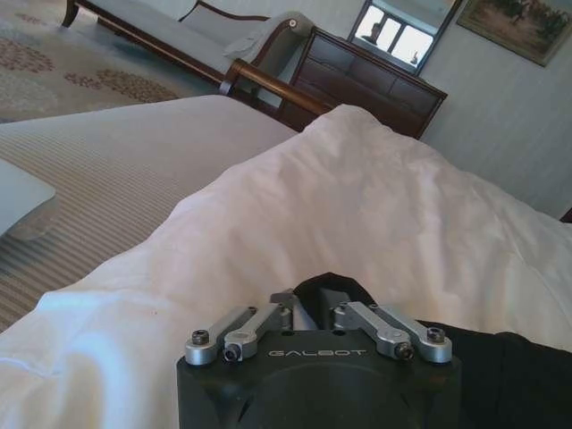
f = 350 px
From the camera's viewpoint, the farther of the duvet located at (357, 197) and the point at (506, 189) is the point at (506, 189).
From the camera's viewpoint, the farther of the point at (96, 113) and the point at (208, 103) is the point at (208, 103).
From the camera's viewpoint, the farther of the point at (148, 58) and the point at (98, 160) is the point at (148, 58).
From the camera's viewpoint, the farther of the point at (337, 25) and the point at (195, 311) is the point at (337, 25).
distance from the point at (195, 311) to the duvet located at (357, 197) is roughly 15.0 in
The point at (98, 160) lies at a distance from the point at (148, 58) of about 119.8 in.
